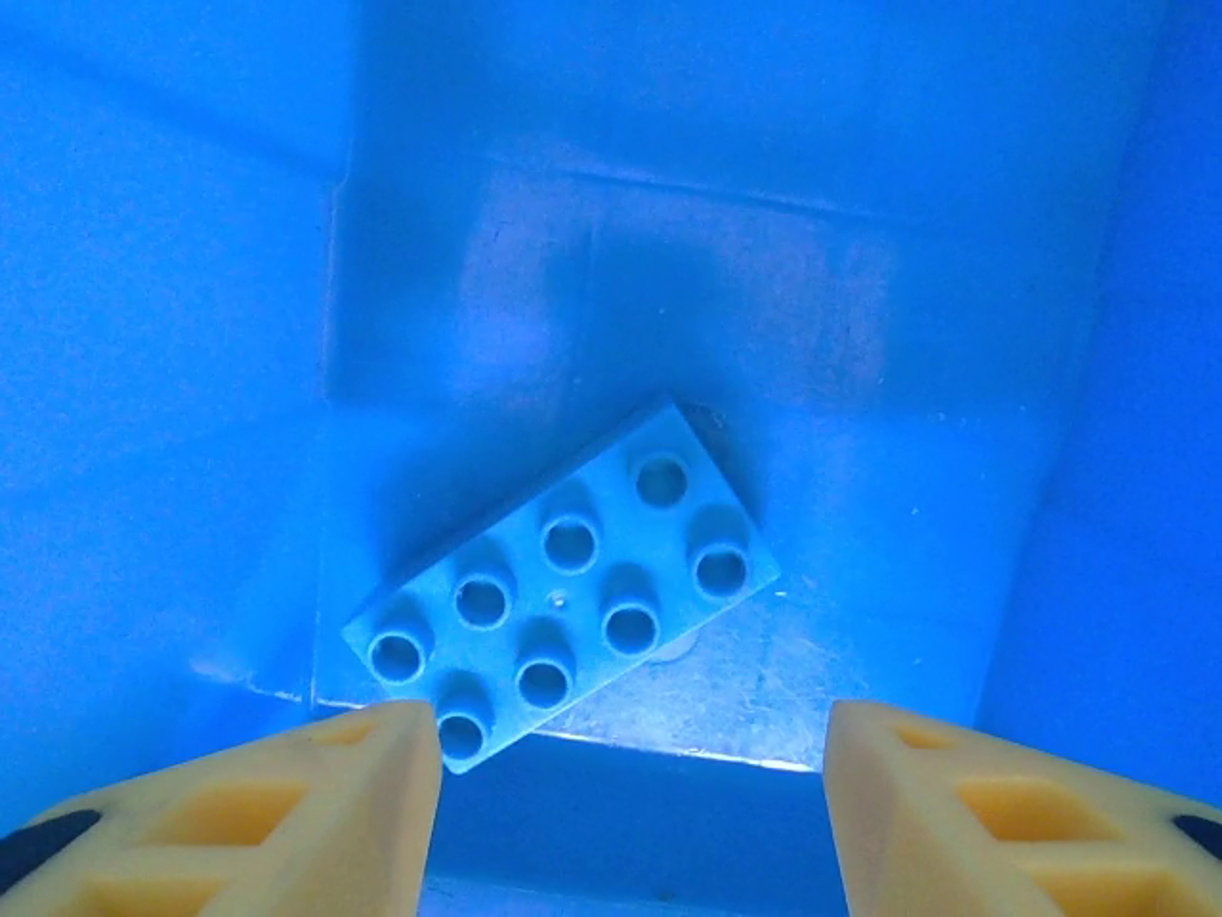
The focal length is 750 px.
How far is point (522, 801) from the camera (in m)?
0.136
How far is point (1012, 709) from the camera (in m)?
0.126
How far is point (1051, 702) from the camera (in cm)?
11.8
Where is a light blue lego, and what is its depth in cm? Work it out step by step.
Location: (562, 585)
Edges: (406, 693), (728, 485)
Span in pixels = √((728 − 406)² + (693 − 485)²) = 383 px
Physical span ≈ 6.0 cm
Depth = focal length × physical span ÷ span in pixels = 750 × 6.0 ÷ 383 = 11.7 cm
